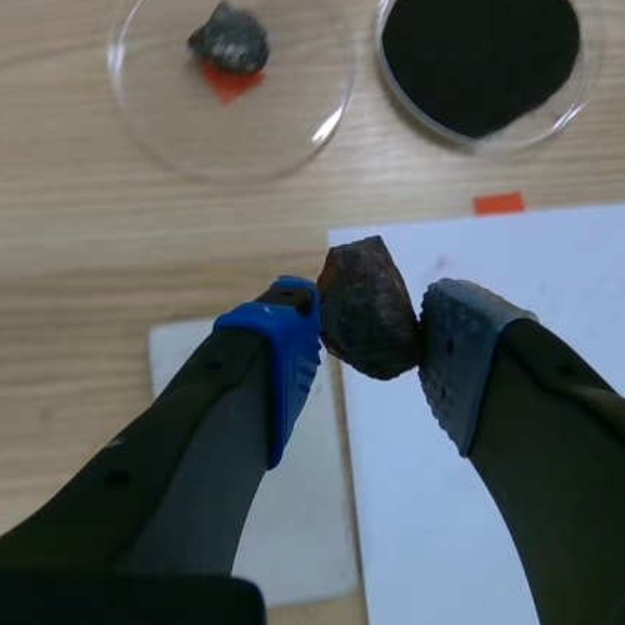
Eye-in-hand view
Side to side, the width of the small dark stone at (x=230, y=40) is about 25 mm.
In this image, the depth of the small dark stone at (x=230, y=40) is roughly 208 mm.
